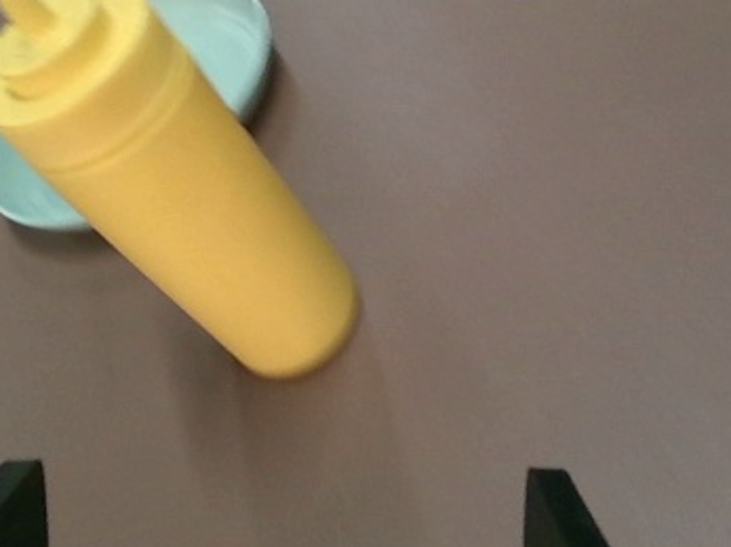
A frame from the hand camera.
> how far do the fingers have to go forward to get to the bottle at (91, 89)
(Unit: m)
Around 0.073 m forward.
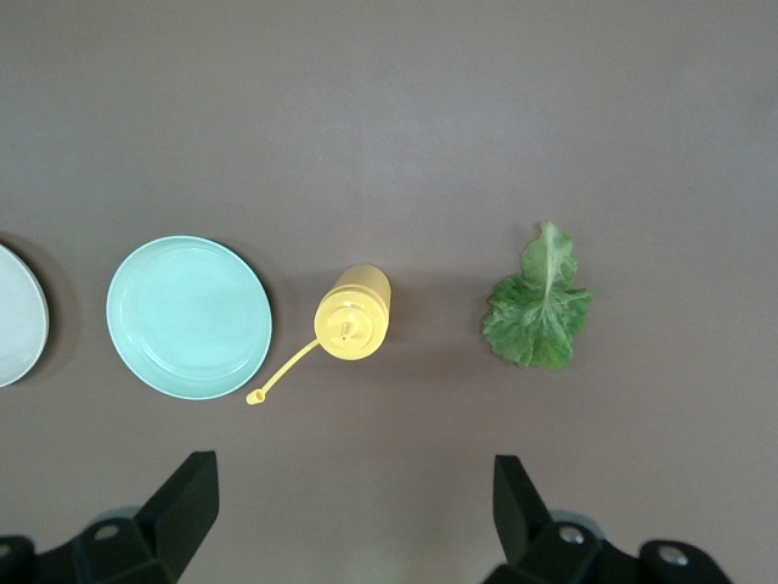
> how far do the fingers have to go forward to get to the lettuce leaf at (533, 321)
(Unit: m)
Around 0.375 m forward.
